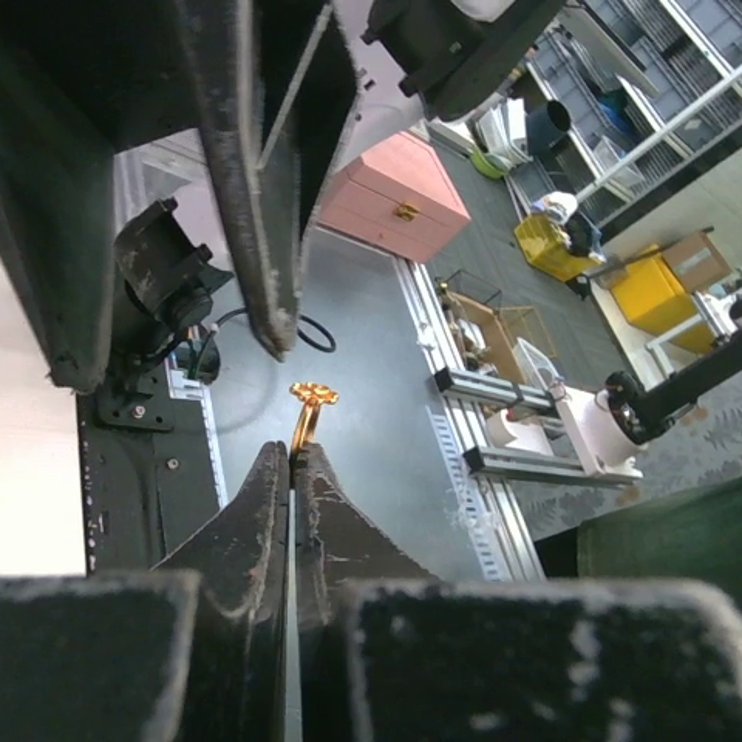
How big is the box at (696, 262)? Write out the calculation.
True span ≈ 33.6 cm
Edge pixels: (682, 240), (712, 285)
Apparent span = √((712 − 682)² + (285 − 240)²) = 54 px
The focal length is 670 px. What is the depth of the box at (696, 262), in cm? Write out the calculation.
Distance from the camera = focal length × true span / apparent span = 670 × 33.6 / 54 = 416.9 cm
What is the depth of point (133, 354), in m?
0.588
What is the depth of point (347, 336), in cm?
84.6
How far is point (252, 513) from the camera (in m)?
0.099
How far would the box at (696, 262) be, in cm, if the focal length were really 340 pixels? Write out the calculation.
Distance from the camera = focal length × true span / apparent span = 340 × 33.6 / 54 = 211.6 cm
